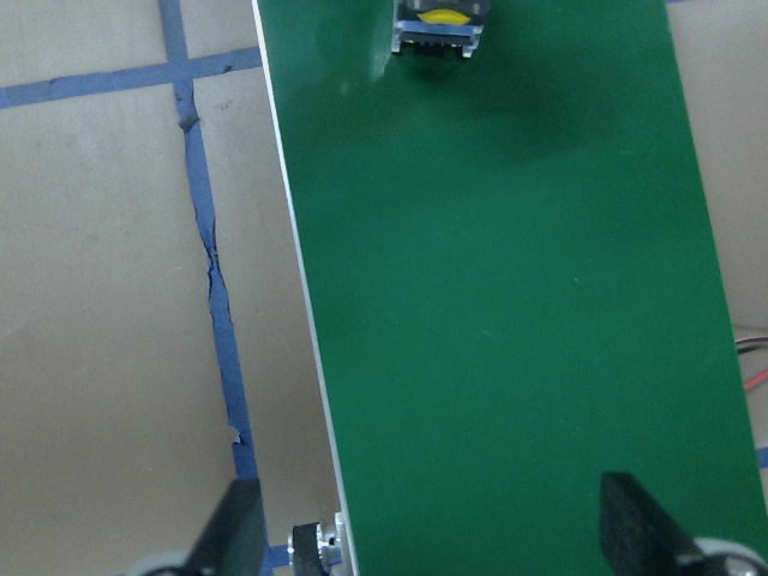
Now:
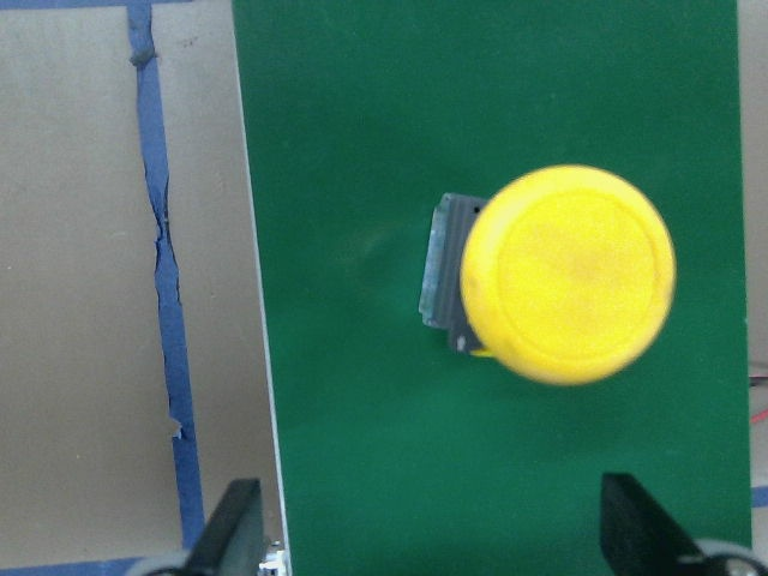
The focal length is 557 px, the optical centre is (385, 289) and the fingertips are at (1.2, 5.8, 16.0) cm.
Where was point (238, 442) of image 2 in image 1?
[290, 443]
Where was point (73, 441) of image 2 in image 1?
[145, 455]
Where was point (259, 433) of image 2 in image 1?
[310, 434]
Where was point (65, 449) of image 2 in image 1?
[139, 463]
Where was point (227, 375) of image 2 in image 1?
[276, 383]
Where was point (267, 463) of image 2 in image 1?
[317, 461]
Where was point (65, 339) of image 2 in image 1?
[134, 364]
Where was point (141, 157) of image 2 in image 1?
[191, 203]
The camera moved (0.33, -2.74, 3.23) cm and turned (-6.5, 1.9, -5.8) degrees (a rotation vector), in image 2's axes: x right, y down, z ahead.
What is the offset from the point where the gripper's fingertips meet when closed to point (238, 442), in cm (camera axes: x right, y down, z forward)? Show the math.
Match in image 1: (290, 443)
Lens distortion: small
Without the rotation = (290, 443) rotated by (6.5, -1.9, 5.8) degrees = (262, 367)
Shift in y = 367 - 442 = -75 px
Pixels from centre = 367 - 289 = 78 px
Depth = (focal length × move down - pixels from centre × move ahead) / shift = (557 × (-2.74) - 78 × 3.23) / (-75) = (-1526.18 - 251.94) / (-75) = -1778.12 / (-75) = 23.7 cm
Right of the camera = (x - centre x) × depth / focal length = (238 - 385) × 23.7 / 557 = -6.3 cm
Down from the camera = (y - centre y) × depth / focal length = (442 - 289) × 23.7 / 557 = 6.5 cm
Offset = (right, down, depth) - fingertips = (-6.3, 6.5, 23.7) - (1.2, 5.8, 16.0) = (-7.5, 0.7, 7.7) cm
Between the fingers? no
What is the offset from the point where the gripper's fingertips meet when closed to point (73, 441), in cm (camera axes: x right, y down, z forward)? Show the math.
Match in image 1: (145, 455)
Lens distortion: small
Without the rotation = (145, 455) rotated by (6.5, -1.9, 5.8) degrees = (117, 365)
Shift in y = 365 - 441 = -76 px
Pixels from centre = 365 - 289 = 76 px
Depth = (focal length × move down - pixels from centre × move ahead) / shift = (557 × (-2.74) - 76 × 3.23) / (-76) = (-1526.18 - 245.48) / (-76) = -1771.66 / (-76) = 23.3 cm
Right of the camera = (x - centre x) × depth / focal length = (73 - 385) × 23.3 / 557 = -13.1 cm
Down from the camera = (y - centre y) × depth / focal length = (441 - 289) × 23.3 / 557 = 6.4 cm
Offset = (right, down, depth) - fingertips = (-13.1, 6.4, 23.3) - (1.2, 5.8, 16.0) = (-14.3, 0.6, 7.3) cm
Between the fingers? no
